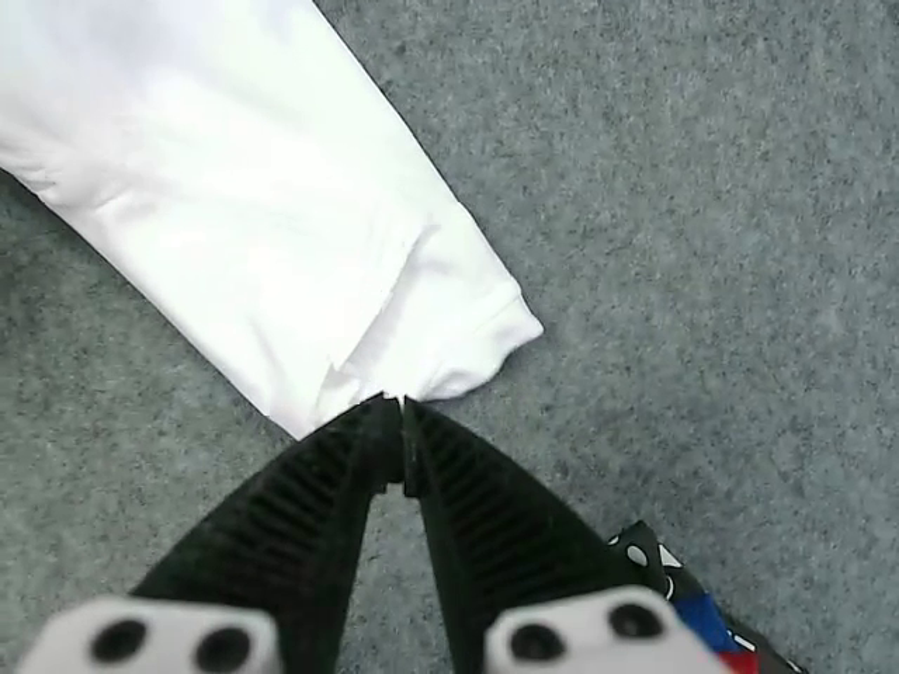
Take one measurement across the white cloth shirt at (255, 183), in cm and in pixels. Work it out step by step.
True size ≈ 12.5 cm
Edge pixels: (147, 298), (362, 70)
Size in the image = √((362 - 147)² + (298 - 70)²) = 313 px
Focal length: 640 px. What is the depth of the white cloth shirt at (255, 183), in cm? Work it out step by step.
Depth = focal length · true size / size in the image = 640 · 12.5 / 313 = 25.6 cm
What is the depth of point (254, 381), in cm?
26.2
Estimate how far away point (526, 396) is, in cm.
29.4
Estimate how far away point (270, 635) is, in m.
0.073
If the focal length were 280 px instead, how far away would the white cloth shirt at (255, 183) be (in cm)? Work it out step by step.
Depth = focal length · true size / size in the image = 280 · 12.5 / 313 = 11.2 cm
